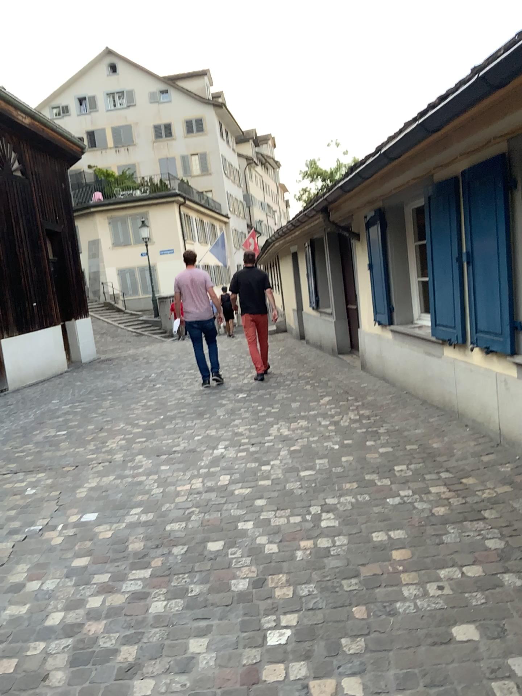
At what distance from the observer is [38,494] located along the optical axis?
4105 mm

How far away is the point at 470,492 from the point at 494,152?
2.03 metres

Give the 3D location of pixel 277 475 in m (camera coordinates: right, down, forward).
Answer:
(0.10, 0.88, 3.94)

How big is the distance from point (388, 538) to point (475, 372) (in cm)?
195

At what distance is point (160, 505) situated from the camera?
366 centimetres

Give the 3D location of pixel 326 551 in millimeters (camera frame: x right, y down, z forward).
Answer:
(313, 1005, 2834)

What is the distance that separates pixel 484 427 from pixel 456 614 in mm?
2252

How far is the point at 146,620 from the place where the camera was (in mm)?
2463

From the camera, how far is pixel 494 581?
95.9 inches

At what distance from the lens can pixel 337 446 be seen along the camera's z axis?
443cm

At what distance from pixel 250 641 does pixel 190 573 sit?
0.62 metres

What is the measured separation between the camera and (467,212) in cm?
407

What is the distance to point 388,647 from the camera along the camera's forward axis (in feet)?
6.96

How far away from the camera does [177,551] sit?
3021mm

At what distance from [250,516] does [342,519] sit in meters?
0.54

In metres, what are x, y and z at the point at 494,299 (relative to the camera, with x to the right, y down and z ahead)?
(1.55, -0.31, 3.86)

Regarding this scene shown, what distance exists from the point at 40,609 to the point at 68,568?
1.12 ft

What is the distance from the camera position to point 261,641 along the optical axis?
2240mm
